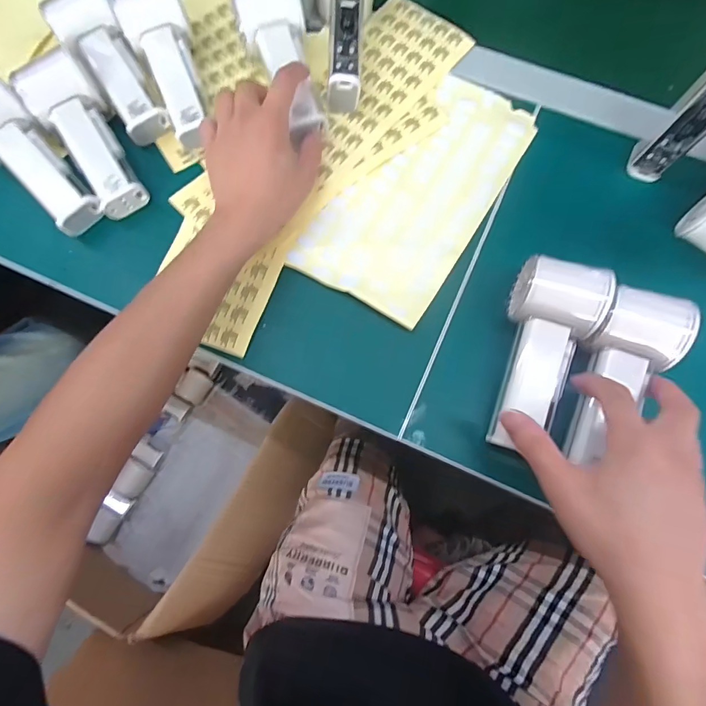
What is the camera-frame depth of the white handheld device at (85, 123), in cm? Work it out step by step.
Opposite edges: (34, 59), (141, 208)
Actual size across the line of sight ≈ 16.1 cm
Size in the image = √((141 - 34)² + (208 - 59)²) = 183 px
Focal length ≈ 410 px
Depth = focal length × actual size / size in the image = 410 × 16.1 / 183 = 36.1 cm
